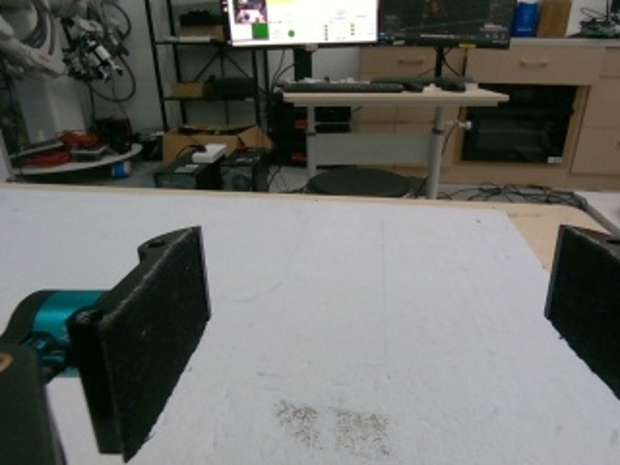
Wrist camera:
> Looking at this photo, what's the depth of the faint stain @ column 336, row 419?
It's about 0.19 meters away.
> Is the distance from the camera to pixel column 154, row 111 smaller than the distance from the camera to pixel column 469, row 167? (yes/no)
No.
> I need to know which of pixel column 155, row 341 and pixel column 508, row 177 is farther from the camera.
That's pixel column 508, row 177.
